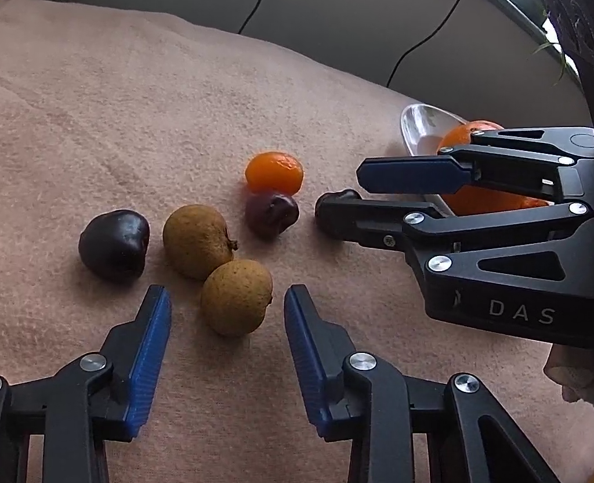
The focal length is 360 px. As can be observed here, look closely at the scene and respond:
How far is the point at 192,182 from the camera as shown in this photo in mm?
165

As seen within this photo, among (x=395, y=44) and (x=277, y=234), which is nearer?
(x=277, y=234)

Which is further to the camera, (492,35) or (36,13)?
(492,35)

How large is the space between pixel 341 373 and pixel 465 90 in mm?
610

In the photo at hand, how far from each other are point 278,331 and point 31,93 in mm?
184

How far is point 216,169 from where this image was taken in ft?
0.585

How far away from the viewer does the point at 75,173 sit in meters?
0.136

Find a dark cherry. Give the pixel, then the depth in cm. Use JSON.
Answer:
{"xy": [114, 244], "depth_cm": 10.9}

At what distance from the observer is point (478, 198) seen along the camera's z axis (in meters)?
0.195

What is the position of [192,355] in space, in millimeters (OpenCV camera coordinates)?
(-35, 41, 117)

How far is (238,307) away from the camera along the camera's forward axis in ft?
0.378

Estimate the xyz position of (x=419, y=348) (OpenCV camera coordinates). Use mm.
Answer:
(62, 53, 165)

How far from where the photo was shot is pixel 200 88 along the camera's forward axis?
214 millimetres

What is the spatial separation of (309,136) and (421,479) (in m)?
0.211

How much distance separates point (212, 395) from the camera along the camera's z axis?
11.2 cm

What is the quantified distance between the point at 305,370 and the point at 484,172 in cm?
12.0

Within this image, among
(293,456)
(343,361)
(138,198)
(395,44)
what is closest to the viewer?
(343,361)

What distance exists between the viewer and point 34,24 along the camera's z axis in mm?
181

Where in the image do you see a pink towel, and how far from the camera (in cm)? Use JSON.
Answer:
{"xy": [3, 119], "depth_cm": 12.9}
